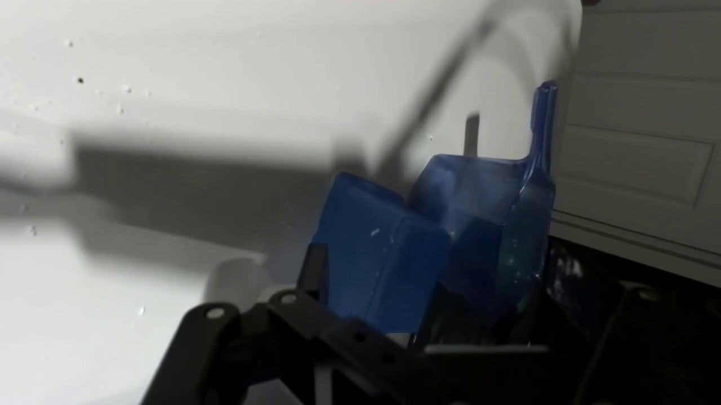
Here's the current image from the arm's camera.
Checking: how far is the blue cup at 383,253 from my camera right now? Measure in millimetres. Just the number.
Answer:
184
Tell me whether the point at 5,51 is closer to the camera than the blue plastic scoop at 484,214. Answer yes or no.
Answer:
Yes.
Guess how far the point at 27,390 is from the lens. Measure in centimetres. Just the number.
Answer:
13.3
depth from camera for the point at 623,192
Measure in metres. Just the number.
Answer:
1.284
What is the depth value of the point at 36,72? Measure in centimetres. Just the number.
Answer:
11.4
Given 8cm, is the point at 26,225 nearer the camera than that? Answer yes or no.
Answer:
No.
